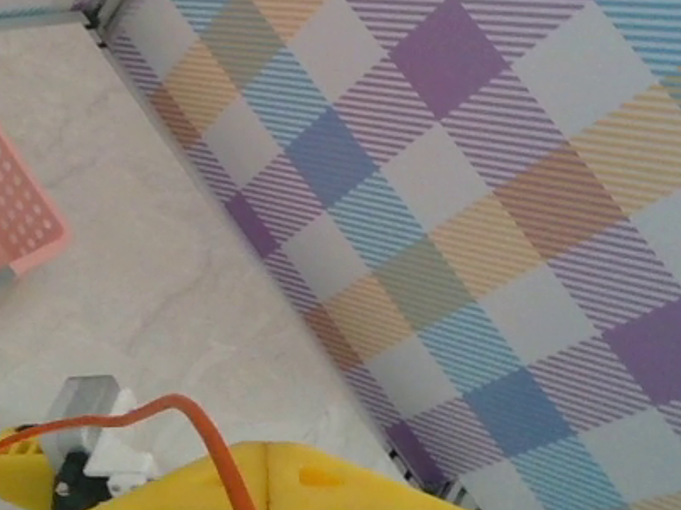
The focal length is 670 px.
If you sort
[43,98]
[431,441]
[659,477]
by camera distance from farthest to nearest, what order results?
[431,441] → [659,477] → [43,98]

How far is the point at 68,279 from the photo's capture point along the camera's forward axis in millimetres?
586

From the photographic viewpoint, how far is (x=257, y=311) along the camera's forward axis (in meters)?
0.73

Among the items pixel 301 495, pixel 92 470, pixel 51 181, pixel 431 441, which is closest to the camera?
pixel 301 495

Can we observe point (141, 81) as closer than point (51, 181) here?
No

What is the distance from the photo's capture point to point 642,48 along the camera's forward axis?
1.902 feet

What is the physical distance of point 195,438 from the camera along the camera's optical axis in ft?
1.98

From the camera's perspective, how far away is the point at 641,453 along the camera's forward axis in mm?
713

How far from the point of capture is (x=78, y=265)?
1.970 feet

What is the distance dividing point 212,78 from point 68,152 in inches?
8.56

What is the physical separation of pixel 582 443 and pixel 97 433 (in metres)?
0.59

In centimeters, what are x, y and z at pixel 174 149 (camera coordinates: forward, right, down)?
(79.7, -20.4, -13.0)

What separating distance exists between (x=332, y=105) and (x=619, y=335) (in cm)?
37.3

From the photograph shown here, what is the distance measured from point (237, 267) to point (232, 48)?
0.26 m

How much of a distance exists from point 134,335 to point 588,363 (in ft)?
1.48

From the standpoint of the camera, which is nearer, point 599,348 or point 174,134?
point 599,348

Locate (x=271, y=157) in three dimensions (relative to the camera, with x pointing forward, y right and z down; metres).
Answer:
(0.795, -0.085, -0.118)

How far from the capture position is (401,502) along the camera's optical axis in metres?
0.07

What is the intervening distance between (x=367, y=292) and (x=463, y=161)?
7.94 inches

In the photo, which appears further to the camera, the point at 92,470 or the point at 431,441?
the point at 431,441

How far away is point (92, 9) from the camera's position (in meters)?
0.80

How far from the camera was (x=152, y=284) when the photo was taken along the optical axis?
2.135ft

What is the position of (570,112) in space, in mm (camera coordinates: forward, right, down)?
(625, 207, -131)
